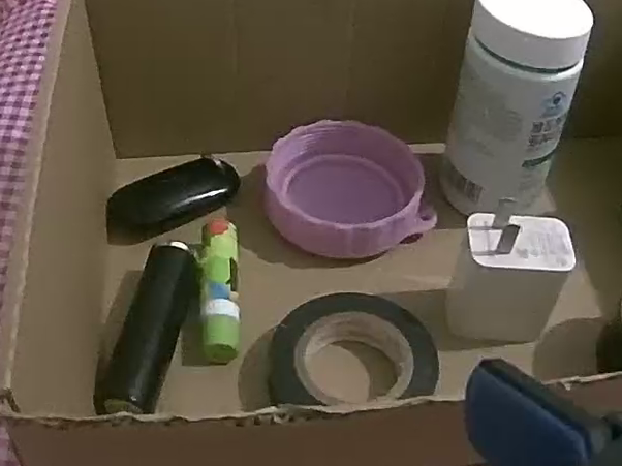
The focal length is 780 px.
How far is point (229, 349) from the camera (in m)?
0.29
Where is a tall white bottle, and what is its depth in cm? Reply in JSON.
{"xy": [520, 92], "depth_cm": 29.4}
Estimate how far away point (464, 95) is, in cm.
31.9
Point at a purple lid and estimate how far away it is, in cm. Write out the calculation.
Location: (339, 190)
Endpoints: (265, 209), (424, 171)
Apparent size = √((424 - 265)² + (209 - 171)²) = 163 px
Real size ≈ 7.5 cm
Depth = focal length × real size / apparent size = 780 × 7.5 / 163 = 35.9 cm
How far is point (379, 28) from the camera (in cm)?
34.2
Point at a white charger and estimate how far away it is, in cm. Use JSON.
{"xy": [509, 278], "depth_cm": 27.3}
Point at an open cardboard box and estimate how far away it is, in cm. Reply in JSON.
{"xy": [56, 123], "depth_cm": 24.7}
